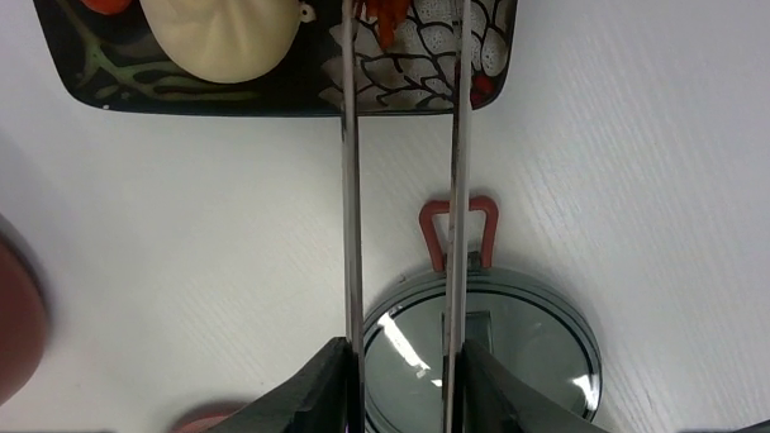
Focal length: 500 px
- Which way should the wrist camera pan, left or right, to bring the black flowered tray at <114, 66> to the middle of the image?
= left
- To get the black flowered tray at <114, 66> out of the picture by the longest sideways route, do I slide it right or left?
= right
